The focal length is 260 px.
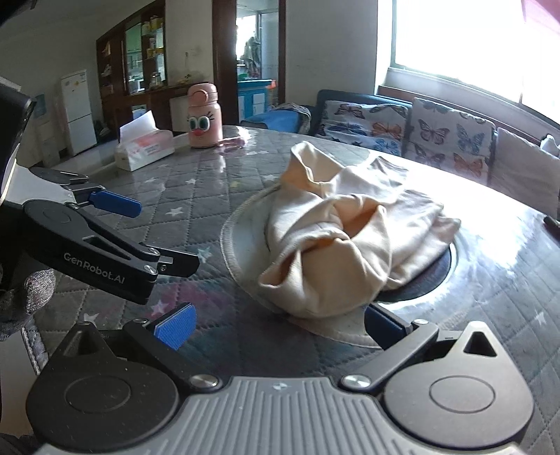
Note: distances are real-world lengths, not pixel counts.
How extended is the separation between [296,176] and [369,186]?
0.120 metres

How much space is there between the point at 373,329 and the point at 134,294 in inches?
4.91

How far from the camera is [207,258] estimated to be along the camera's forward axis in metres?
0.263

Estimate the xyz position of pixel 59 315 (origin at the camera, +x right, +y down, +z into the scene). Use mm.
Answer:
(-226, 73, 191)

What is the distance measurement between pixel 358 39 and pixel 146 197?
2044 mm

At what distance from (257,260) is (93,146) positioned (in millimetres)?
4687

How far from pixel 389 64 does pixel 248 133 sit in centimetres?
225.9

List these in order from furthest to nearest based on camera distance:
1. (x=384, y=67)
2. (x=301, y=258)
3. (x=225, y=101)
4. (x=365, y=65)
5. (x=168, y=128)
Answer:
(x=168, y=128) > (x=225, y=101) > (x=384, y=67) > (x=365, y=65) > (x=301, y=258)

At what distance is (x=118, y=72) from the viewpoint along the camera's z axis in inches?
119.91

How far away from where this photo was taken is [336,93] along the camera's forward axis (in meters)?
1.727

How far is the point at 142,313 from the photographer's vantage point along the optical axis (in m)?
0.205

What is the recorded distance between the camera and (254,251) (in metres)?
0.276

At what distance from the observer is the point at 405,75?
188.2 centimetres

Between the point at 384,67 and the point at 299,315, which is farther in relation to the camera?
the point at 384,67

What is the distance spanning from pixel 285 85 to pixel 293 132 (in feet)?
2.388

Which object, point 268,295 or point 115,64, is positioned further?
point 115,64

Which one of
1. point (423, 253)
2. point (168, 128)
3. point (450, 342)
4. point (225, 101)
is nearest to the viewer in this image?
point (450, 342)

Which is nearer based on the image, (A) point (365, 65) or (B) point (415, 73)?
(A) point (365, 65)

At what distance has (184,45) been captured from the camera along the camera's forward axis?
2.198 meters

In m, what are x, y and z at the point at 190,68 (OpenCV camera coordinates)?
(-0.998, -2.001, 2.340)

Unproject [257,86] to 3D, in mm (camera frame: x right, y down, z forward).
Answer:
(-292, -2200, 3140)

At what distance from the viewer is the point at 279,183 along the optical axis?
0.400m

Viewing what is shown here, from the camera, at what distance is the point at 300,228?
0.789 ft
